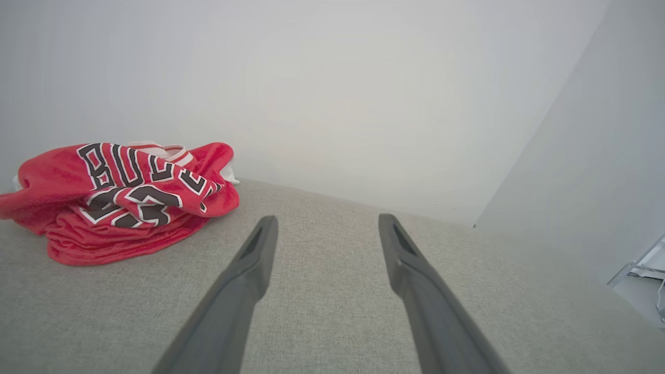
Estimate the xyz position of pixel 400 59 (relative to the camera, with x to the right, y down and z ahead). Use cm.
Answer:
(14.6, -25.6, 54.1)

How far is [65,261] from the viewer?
0.220m

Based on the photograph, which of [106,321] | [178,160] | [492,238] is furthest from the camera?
[492,238]

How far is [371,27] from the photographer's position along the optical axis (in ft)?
1.660

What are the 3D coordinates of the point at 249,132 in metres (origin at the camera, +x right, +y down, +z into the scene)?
(-0.186, -0.109, 0.582)

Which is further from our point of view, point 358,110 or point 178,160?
point 358,110

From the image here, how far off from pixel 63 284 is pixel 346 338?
249 mm

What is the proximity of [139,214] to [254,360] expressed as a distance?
0.161 m

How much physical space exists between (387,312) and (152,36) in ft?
2.018

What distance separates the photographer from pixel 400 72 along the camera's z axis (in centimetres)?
55.3

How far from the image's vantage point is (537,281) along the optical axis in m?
0.367

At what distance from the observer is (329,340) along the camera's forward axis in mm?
220

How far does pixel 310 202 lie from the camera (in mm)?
406

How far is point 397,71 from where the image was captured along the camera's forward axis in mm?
553

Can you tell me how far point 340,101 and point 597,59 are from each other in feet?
2.044

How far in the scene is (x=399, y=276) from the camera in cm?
7.9

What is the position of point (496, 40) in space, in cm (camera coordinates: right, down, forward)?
(35.8, -30.2, 53.9)

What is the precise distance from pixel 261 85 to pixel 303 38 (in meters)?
0.129

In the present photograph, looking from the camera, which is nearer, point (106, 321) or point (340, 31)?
point (106, 321)

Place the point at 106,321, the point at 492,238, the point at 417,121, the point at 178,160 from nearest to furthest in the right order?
the point at 106,321, the point at 178,160, the point at 492,238, the point at 417,121

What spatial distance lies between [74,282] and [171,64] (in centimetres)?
44.7

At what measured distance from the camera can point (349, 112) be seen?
0.585m

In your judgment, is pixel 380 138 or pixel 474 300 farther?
pixel 380 138
